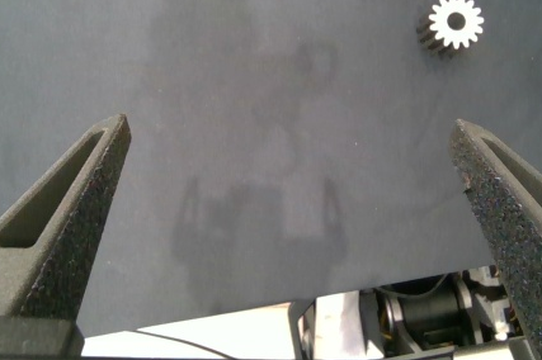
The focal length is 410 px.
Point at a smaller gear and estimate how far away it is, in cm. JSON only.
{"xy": [448, 29], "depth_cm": 31.8}
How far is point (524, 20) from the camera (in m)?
0.347
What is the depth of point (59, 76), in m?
0.330
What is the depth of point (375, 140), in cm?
33.5
